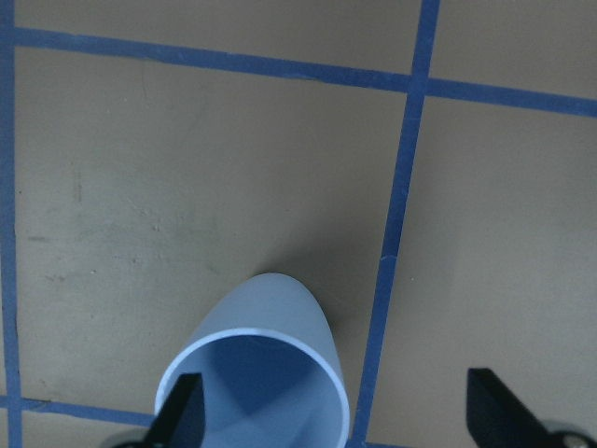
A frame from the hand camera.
Point 310,410 and point 78,147: which one is nearer to the camera?

Point 310,410

What's the range from the camera to point 304,279?

270 millimetres

the camera and point 423,408 more than 100 millimetres apart?

Yes

Camera distance of point 575,14?

233 millimetres

How far into the scene is point 150,158, counting from the camera?

256 millimetres

